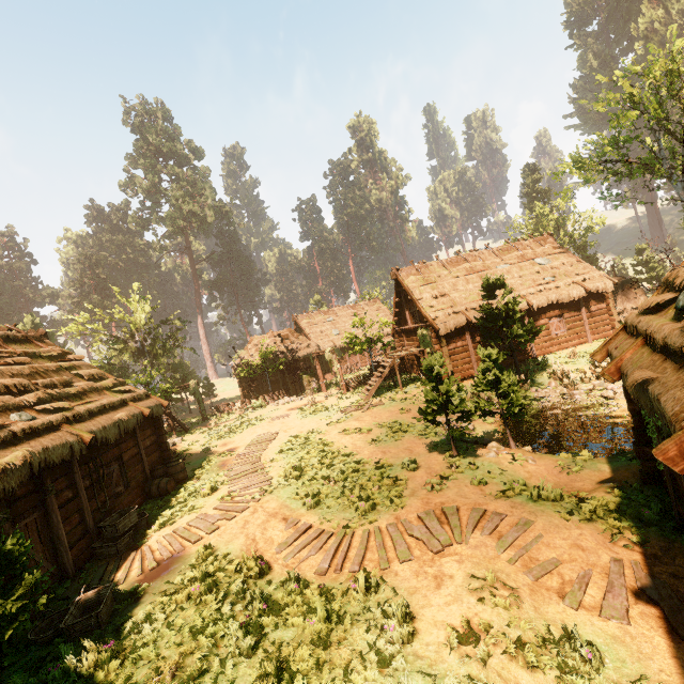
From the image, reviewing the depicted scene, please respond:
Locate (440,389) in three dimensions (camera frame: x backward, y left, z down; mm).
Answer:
(-11531, -3333, 1604)

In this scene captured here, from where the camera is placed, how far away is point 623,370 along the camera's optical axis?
6.66 metres

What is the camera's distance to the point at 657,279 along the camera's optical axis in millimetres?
35125

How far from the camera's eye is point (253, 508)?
412 inches

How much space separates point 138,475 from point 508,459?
44.8 ft

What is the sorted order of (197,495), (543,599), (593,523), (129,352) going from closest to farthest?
(543,599) → (593,523) → (197,495) → (129,352)

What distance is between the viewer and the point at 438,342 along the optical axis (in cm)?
2055

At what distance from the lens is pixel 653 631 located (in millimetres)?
5047

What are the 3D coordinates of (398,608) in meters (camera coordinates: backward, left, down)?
(-6.00, -0.98, 4.68)

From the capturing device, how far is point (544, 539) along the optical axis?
7199 mm

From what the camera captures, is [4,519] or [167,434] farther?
[167,434]

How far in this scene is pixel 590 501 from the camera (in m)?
8.01

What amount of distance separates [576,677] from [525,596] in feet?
4.02

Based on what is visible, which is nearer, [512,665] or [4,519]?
[512,665]

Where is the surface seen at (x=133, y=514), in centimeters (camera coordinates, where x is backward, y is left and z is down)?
(-1048, 640, 529)

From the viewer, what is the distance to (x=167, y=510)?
11883 mm

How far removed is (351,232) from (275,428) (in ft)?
218

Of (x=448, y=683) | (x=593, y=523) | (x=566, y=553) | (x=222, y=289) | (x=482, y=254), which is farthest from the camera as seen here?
(x=222, y=289)

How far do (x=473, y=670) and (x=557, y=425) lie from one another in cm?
1227

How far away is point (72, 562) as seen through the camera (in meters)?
8.99

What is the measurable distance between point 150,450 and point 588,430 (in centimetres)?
1803

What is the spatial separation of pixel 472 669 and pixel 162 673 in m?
4.64

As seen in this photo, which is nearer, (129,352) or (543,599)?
(543,599)
